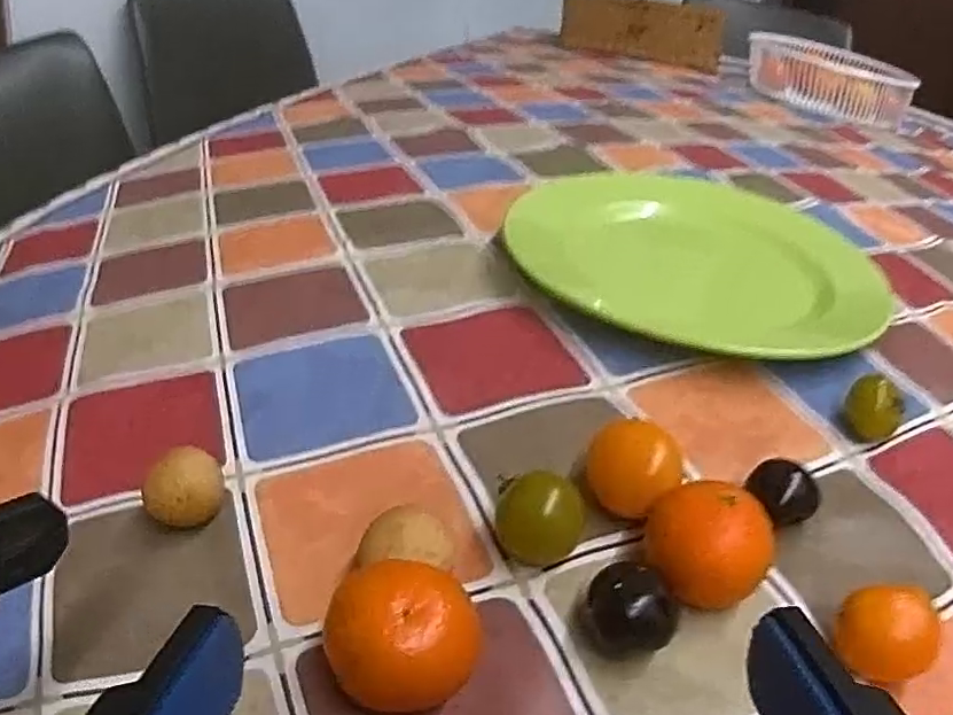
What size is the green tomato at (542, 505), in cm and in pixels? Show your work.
Physical size ≈ 2.8 cm
Edge pixels: (528, 563), (551, 472)
Apparent size = sqrt((551 - 528)^2 + (563 - 472)^2) = 94 px
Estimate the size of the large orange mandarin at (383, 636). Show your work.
Physical size ≈ 3.8 cm
Edge pixels: (325, 636), (481, 636)
Apparent size = 481 - 325 = 156 px
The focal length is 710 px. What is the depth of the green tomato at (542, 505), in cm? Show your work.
Depth = focal length * physical size / apparent size = 710 * 2.8 / 94 = 21.1 cm
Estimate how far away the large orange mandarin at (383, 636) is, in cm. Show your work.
Depth = focal length * physical size / apparent size = 710 * 3.8 / 156 = 17.3 cm
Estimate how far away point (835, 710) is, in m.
0.083
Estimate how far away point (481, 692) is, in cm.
18.0
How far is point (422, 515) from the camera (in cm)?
19.8
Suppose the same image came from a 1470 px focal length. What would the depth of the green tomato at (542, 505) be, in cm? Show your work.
Depth = focal length * physical size / apparent size = 1470 * 2.8 / 94 = 43.8 cm
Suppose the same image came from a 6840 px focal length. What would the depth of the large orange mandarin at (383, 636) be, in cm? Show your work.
Depth = focal length * physical size / apparent size = 6840 * 3.8 / 156 = 166.6 cm
